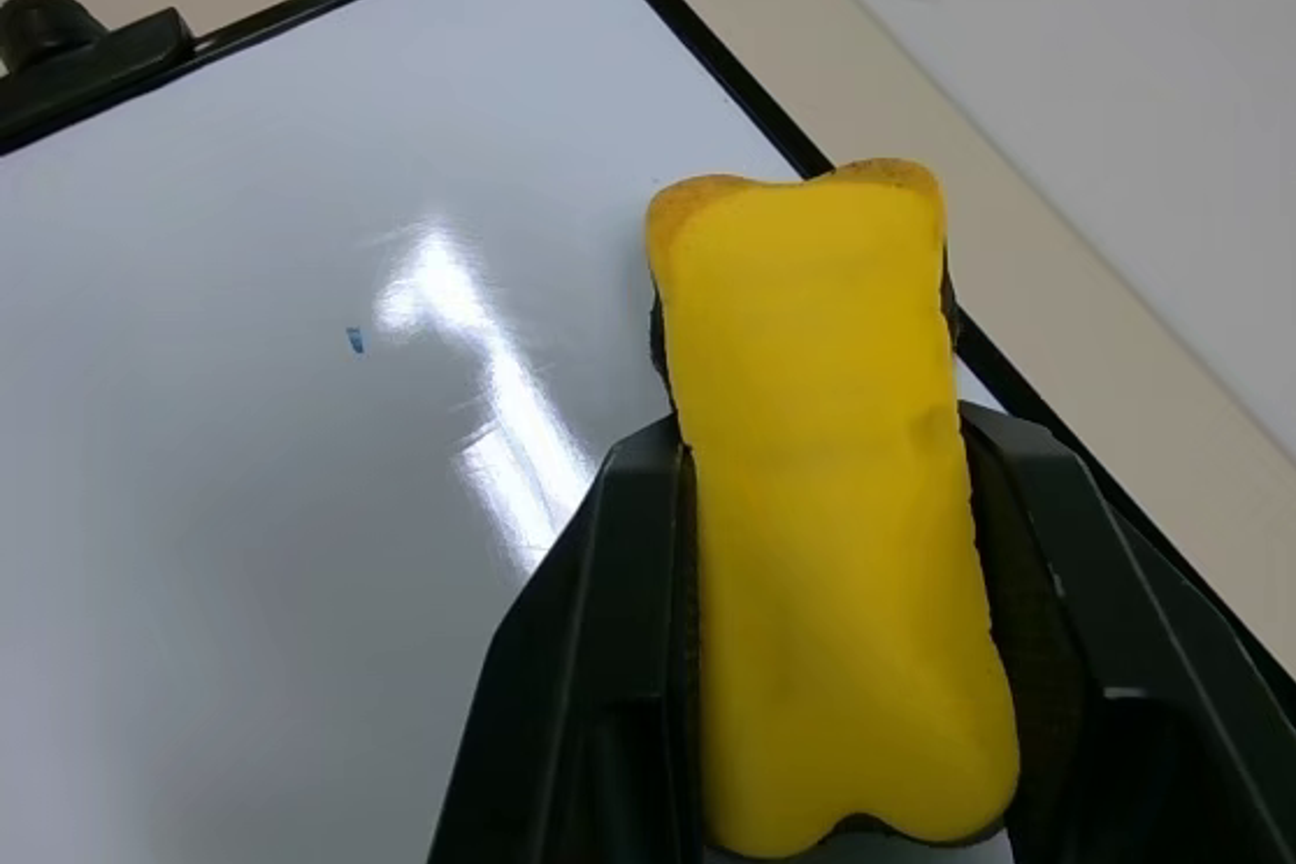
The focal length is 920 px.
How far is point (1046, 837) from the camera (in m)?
0.066
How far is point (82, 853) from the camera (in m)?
0.092
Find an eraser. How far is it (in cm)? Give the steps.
Location: (832, 549)
Edges: (800, 184), (866, 815)
Apparent size = sqrt((866 - 800)**2 + (815 - 184)**2) = 634 px
Physical size ~ 5.7 cm
Depth = focal length * physical size / apparent size = 920 * 5.7 / 634 = 8.3 cm
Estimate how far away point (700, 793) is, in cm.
6.8
